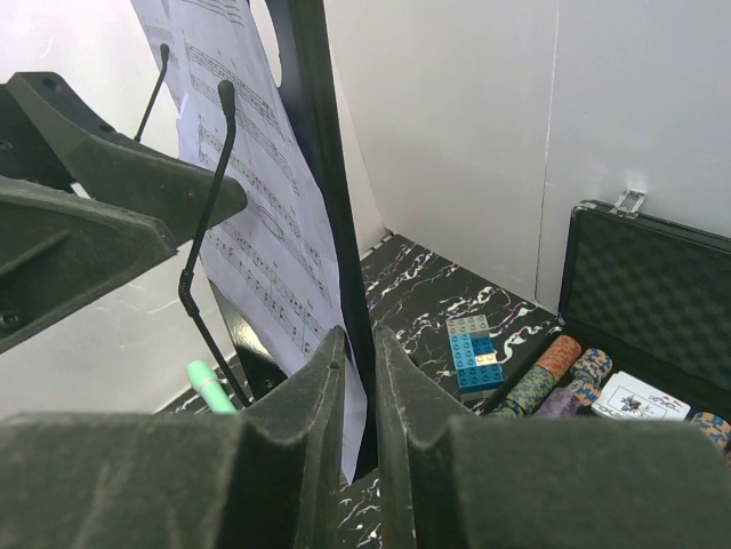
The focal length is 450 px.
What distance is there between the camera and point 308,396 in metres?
0.088

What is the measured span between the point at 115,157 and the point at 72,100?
4.3cm

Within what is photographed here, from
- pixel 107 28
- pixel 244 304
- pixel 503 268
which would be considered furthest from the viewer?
pixel 503 268

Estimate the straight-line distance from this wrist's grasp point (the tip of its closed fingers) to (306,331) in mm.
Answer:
33

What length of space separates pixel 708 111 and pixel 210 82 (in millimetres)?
459

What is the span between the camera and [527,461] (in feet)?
0.103

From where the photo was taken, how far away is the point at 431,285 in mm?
861

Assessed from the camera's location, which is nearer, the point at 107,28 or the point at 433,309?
the point at 107,28

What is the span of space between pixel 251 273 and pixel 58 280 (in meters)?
0.080

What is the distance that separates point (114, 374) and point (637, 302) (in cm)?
82.6

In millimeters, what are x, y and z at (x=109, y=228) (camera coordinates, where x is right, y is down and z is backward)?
(-85, -17, -148)

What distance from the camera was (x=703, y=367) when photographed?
54.9 centimetres

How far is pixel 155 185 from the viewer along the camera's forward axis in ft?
0.640

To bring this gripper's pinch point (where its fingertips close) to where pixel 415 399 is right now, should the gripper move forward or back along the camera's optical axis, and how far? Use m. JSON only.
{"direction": "back", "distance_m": 0.063}

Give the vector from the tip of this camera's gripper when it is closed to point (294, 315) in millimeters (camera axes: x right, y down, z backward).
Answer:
(-28, -5, -33)

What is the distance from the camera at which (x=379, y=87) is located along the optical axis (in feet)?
2.517

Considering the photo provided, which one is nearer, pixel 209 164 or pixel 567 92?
pixel 209 164

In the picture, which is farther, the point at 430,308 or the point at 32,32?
the point at 430,308

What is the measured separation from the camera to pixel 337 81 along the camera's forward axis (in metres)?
0.845

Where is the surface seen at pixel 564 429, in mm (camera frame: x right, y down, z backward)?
(15, 11, -33)

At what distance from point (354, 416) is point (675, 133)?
1.567ft

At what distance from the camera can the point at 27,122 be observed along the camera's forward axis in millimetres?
201

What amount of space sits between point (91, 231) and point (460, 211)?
2.288 ft

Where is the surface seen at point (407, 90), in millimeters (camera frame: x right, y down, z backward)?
(66, -303, -720)

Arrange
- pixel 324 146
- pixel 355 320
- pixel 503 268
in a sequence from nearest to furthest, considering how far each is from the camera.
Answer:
1. pixel 324 146
2. pixel 355 320
3. pixel 503 268

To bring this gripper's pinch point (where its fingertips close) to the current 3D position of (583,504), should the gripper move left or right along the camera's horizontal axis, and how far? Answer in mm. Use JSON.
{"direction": "right", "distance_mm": 16}

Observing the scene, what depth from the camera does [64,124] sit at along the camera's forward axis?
0.193 meters
